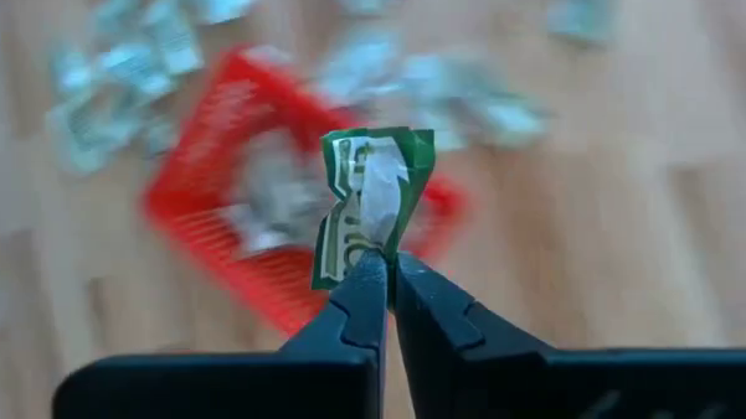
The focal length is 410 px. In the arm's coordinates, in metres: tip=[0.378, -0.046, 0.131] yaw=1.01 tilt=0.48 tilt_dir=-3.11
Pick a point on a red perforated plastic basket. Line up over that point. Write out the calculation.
Red perforated plastic basket: pixel (256, 102)
Spot straight below the gripper: (436, 236)
Gap right in the image ≈ -0.105 m
Gap up in the image ≈ 0.081 m
Image right, in the arm's axes = (cos(yaw), sin(yaw)) = (cos(1.01), sin(1.01)) = (0.532, 0.847)
Image up, in the arm's axes = (-sin(yaw), cos(yaw)) = (-0.847, 0.532)
Move = gap right * image right + gap up * image up = -0.105 * (0.532, 0.847) + 0.081 * (-0.847, 0.532) = (-0.124, -0.046) m
Target = tip + move = (0.378, -0.046) + (-0.124, -0.046) = (0.254, -0.092) m
Length of the move = sqrt((-0.124)^2 + (-0.046)^2) = 0.132 m
Already lined up (within 0.02 m)? 0.132 >= 0.02, so no
